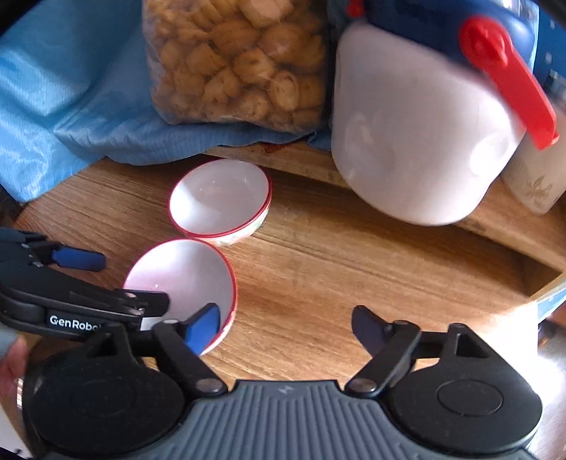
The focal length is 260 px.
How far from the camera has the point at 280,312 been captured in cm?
18.2

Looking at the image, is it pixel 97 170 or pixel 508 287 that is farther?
pixel 97 170

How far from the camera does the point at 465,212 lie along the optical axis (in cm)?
12.3

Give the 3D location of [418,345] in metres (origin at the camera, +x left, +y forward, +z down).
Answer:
(-0.046, 0.077, 0.034)

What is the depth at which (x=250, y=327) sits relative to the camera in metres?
0.177

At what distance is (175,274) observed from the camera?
17.3cm

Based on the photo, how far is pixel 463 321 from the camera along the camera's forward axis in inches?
6.58

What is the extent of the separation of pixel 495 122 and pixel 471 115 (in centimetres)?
1.1

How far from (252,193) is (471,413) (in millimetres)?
196

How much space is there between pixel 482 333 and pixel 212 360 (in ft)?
0.694

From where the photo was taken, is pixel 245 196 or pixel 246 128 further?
pixel 245 196

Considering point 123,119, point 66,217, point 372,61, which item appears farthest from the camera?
point 66,217

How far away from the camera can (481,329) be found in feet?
0.528

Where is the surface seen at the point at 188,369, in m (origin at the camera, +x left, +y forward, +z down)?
(0.027, 0.061, 0.033)

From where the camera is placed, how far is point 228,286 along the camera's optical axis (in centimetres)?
16.0

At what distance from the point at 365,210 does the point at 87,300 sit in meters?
0.221

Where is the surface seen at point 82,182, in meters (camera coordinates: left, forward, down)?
(0.285, 0.275, -0.088)

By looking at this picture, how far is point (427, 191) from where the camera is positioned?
0.110 metres

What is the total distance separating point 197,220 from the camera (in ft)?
0.651

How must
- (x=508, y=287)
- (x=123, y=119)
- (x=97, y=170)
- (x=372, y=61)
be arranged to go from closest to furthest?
(x=372, y=61) < (x=508, y=287) < (x=123, y=119) < (x=97, y=170)

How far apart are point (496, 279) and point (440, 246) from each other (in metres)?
0.067

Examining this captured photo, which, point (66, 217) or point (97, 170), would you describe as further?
point (97, 170)

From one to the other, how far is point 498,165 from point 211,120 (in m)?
0.189
